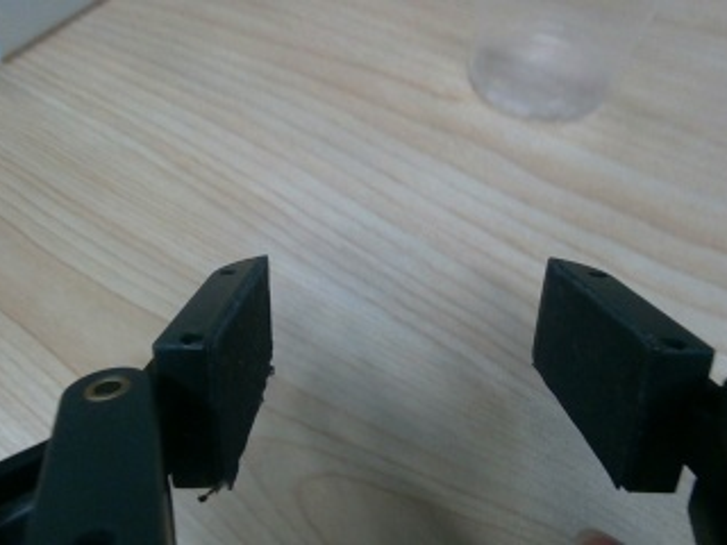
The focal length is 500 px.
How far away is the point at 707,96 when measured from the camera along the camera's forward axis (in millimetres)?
173

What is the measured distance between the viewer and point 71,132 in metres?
0.165

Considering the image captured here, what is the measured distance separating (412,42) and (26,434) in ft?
0.581

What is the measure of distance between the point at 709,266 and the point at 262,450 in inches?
5.06

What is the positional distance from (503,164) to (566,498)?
97 millimetres

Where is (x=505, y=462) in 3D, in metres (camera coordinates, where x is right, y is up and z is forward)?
(0.032, -0.043, 0.111)

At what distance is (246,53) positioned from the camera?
0.187 metres

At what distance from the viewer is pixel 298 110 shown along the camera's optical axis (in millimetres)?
170

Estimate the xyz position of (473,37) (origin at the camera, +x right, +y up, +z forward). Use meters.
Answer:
(0.039, 0.083, 0.174)

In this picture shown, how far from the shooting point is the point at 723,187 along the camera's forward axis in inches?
5.97

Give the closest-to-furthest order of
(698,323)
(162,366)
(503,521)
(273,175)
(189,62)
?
(162,366) < (503,521) < (698,323) < (273,175) < (189,62)

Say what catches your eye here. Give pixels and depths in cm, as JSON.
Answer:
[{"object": "cup", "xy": [555, 69], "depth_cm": 15.7}]

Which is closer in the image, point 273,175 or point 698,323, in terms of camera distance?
point 698,323

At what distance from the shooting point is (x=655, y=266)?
137 mm

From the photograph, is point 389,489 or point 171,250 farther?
point 171,250

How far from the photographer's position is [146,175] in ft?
0.507

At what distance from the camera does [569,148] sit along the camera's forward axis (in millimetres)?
160

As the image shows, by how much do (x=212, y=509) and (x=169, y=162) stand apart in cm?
10.5
